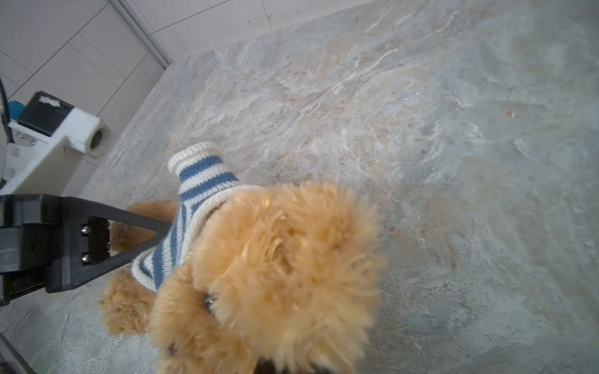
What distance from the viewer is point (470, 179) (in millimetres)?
218

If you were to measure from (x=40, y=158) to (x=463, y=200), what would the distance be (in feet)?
1.22

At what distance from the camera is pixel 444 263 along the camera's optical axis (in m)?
0.19

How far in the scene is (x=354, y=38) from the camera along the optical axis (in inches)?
15.82

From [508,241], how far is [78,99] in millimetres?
852

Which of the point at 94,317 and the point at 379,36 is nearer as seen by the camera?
the point at 94,317

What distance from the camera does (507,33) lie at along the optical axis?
294 mm

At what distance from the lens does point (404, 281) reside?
19.1 centimetres

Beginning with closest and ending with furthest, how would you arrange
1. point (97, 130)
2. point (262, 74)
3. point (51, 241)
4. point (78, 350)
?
point (51, 241)
point (97, 130)
point (78, 350)
point (262, 74)

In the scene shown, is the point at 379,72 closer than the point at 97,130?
No

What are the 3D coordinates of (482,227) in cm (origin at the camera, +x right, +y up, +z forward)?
(16.1, -3.4, 19.4)

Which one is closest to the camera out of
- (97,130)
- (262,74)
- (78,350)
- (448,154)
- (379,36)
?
(97,130)

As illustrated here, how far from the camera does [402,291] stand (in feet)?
0.61

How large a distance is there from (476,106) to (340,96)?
164mm

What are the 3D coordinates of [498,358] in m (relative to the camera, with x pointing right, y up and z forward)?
(0.141, -0.114, 0.151)

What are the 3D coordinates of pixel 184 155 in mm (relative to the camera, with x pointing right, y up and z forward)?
(-75, 19, 135)

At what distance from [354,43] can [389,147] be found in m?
0.23

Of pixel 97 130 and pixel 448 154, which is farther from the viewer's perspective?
pixel 448 154

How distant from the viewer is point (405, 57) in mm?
333

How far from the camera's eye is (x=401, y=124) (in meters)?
0.28

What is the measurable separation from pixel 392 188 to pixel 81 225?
0.29 m

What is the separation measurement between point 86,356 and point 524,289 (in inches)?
19.13

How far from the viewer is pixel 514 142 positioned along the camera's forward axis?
0.22 meters
